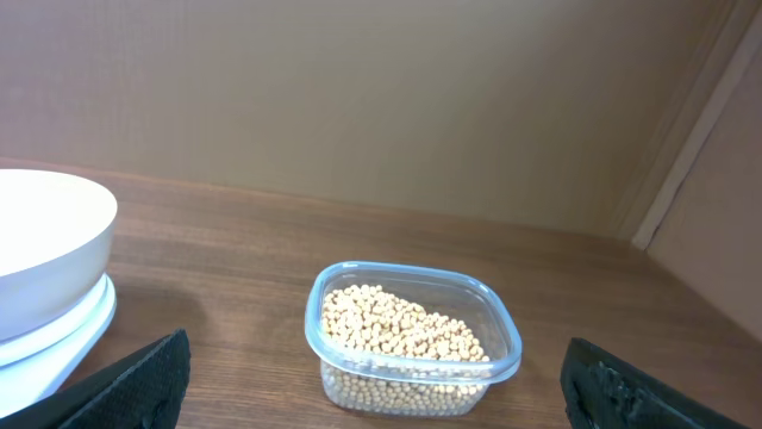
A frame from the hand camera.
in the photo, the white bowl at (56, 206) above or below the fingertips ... above
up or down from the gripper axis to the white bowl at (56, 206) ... down
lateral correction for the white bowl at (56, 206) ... left
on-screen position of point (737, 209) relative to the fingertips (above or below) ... above
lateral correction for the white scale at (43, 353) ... left
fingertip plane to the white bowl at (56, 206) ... 8.8 inches
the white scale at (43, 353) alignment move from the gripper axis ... left: 8.9 inches; down: 4.8 inches
